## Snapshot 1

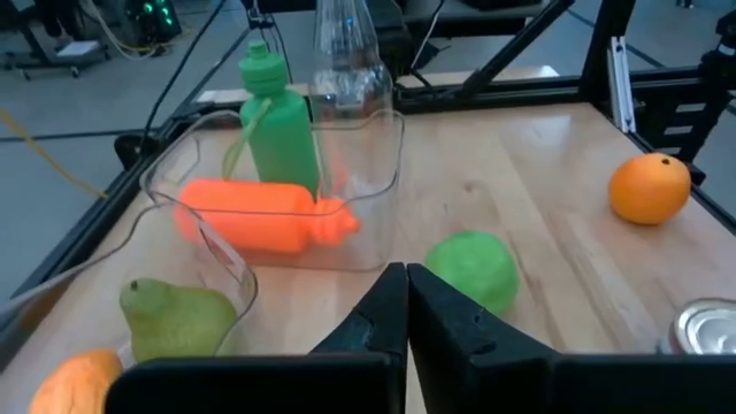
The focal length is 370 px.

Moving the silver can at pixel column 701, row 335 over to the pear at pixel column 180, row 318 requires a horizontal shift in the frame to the left.
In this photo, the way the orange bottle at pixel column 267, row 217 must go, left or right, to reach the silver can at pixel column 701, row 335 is right.
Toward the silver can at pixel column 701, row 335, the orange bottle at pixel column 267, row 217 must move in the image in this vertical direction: down.
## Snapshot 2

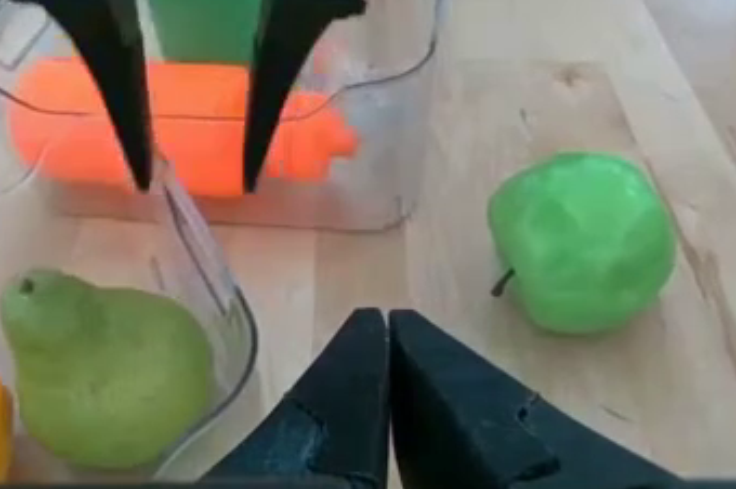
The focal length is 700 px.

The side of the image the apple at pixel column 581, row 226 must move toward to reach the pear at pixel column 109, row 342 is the left.
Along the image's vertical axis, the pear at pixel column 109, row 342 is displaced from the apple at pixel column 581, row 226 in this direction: down.
